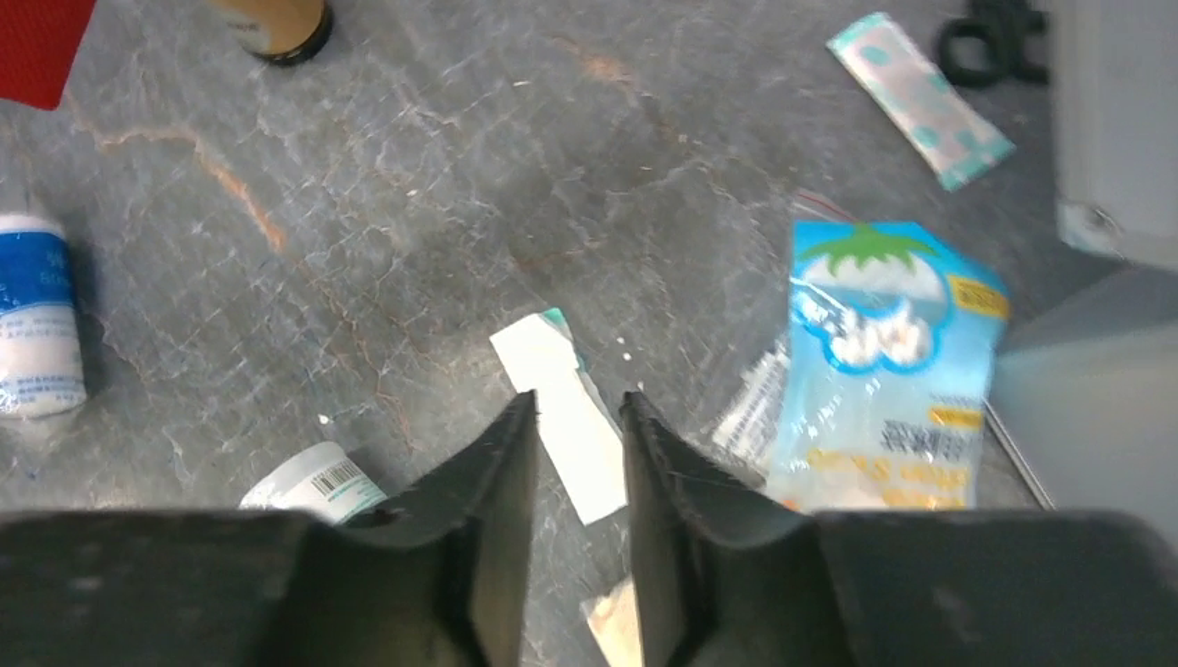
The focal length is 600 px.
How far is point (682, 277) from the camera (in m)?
0.261
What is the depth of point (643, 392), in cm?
25.4
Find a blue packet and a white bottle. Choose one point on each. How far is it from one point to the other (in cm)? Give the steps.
Blue packet: pixel (898, 306), depth ≈ 22.6 cm
White bottle: pixel (42, 389), depth ≈ 23.5 cm
Difference in the image plane ≈ 33.4 cm
Depth difference = 23.5 - 22.6 = 0.9 cm
Straight-line distance = sqrt(difference in the image plane^2 + depth difference^2) = sqrt(33.4^2 + 0.9^2) = 33.4 cm
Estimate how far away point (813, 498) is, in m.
0.224
